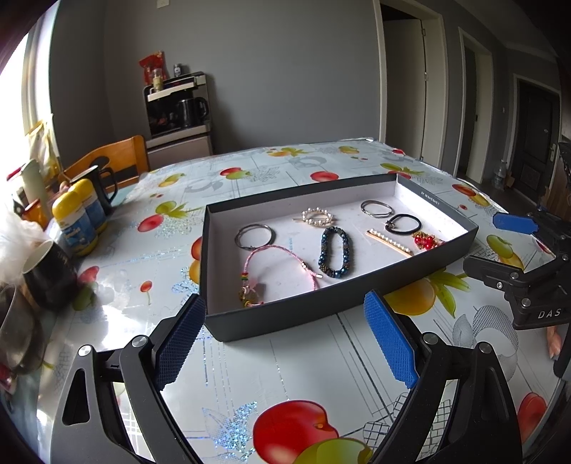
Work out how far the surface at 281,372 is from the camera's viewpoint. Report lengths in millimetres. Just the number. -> 135
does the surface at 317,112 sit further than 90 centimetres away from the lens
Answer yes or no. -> Yes
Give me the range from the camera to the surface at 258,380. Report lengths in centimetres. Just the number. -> 13.0
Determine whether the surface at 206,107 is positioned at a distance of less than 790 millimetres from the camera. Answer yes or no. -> No
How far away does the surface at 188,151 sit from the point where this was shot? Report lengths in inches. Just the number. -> 38.3
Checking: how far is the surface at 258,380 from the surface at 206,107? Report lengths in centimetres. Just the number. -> 141.5
